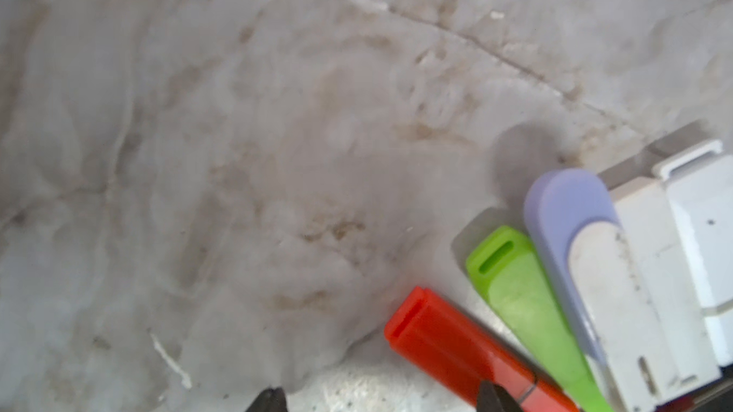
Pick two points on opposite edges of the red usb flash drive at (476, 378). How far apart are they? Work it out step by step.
Physical span: about 1.7 cm
Edge pixels: (462, 398), (502, 344)
Span in pixels = sqrt((502 - 462)^2 + (398 - 344)^2) = 67 px
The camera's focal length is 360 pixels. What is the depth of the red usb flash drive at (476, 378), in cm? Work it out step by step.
Depth = focal length * physical span / span in pixels = 360 * 1.7 / 67 = 9.1 cm
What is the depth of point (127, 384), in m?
0.092
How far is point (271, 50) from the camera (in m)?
0.078
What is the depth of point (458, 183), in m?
0.085
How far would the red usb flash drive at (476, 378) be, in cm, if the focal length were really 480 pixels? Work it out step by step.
Depth = focal length * physical span / span in pixels = 480 * 1.7 / 67 = 12.2 cm
